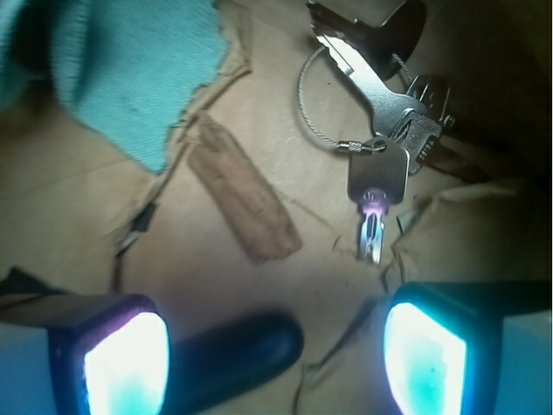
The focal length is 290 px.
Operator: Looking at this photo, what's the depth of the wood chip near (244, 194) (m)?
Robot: 0.11m
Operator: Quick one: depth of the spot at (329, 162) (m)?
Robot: 0.12m
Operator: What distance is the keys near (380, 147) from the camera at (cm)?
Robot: 12cm
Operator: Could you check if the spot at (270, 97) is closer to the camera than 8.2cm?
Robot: No
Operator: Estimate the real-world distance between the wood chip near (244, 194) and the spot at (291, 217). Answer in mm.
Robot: 22mm
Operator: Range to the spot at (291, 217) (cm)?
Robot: 12cm
